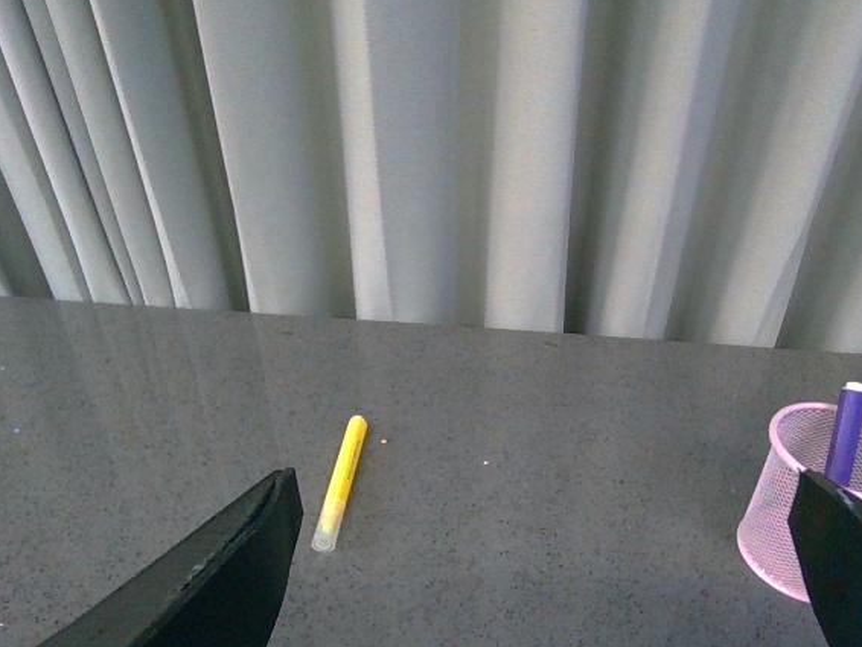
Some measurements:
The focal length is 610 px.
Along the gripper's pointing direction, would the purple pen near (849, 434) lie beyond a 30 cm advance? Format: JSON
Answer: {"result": false}
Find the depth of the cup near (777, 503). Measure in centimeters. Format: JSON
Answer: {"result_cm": 37.1}
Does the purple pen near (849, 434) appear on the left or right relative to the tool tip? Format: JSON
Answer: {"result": "right"}
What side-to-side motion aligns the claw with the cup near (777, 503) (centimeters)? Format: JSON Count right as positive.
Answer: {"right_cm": 17.2}
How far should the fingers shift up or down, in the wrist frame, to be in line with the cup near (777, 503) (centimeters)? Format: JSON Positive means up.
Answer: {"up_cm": -18.9}
